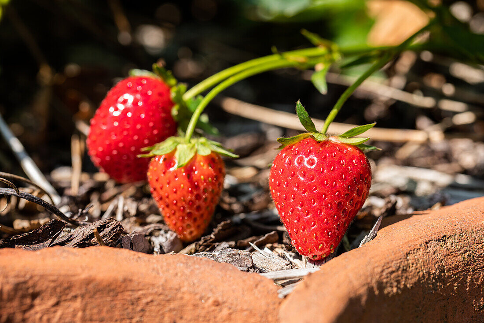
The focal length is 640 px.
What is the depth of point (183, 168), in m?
0.185
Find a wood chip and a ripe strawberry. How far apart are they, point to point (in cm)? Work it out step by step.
Wood chip: at (230, 257), depth ≈ 17.1 cm
Ripe strawberry: at (320, 186), depth ≈ 17.1 cm
Offset across the image ≈ 3.1 cm
Depth offset = 17.1 - 17.1 = 0.0 cm
Distance = √(offset across the image² + depth offset²) = √(3.1² + 0.0²) = 3.1 cm
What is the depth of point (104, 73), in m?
0.281
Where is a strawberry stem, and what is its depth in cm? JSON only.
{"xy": [243, 76], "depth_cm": 21.0}
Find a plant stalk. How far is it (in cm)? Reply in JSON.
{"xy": [251, 64], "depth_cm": 21.5}
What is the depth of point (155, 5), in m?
0.338
